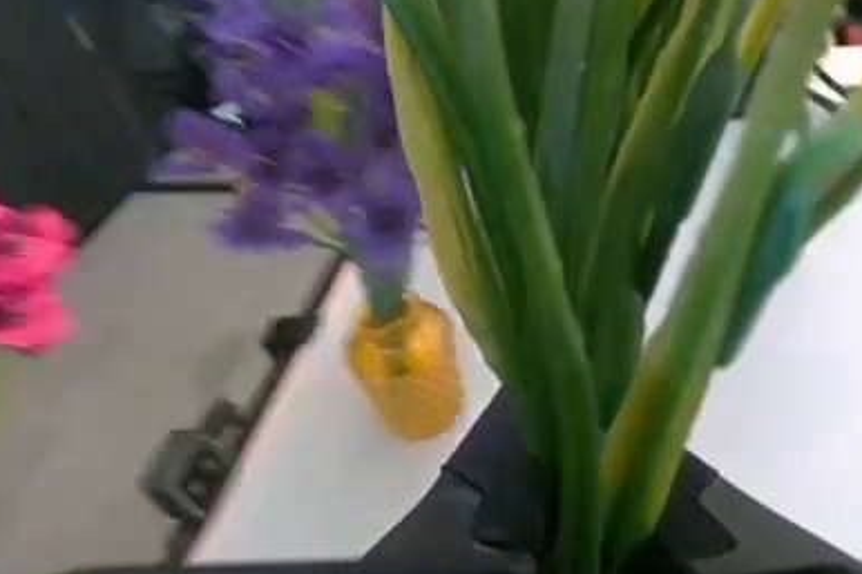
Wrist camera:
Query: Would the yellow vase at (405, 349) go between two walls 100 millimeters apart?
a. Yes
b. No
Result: a
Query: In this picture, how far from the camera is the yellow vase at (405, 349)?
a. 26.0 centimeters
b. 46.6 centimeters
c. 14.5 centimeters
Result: b
